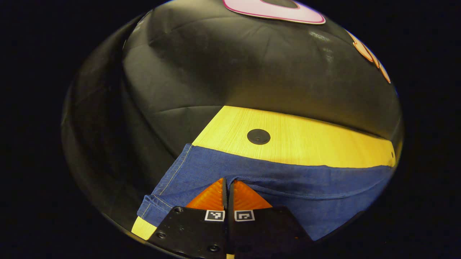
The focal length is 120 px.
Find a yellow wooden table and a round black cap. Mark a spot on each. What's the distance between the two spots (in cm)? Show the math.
Yellow wooden table: at (305, 140), depth ~ 23.2 cm
Round black cap: at (258, 136), depth ~ 25.3 cm
Offset in the image plane ~ 11.6 cm
Depth offset = 25.3 - 23.2 = 2.1 cm
Straight-line distance = sqrt(offset in the image plane**2 + depth offset**2) = sqrt(11.6**2 + 2.1**2) = 11.8 cm
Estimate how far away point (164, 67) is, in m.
0.300
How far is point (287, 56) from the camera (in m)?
0.198
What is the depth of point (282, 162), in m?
0.194
